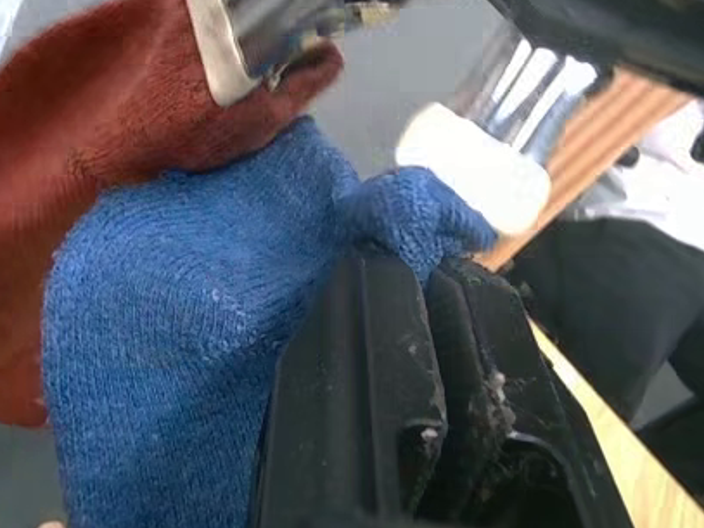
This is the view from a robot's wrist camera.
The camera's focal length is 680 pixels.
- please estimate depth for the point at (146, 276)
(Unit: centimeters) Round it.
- Estimated at 10 centimeters.
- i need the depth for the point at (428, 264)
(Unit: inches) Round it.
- About 3 inches.
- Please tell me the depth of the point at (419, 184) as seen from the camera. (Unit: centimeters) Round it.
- I'd say 9 centimeters.
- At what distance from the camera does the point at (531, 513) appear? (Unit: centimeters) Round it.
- Close to 6 centimeters.
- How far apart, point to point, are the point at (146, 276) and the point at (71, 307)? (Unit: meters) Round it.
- Around 0.01 meters.
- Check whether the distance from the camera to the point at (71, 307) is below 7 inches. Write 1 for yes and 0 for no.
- 1
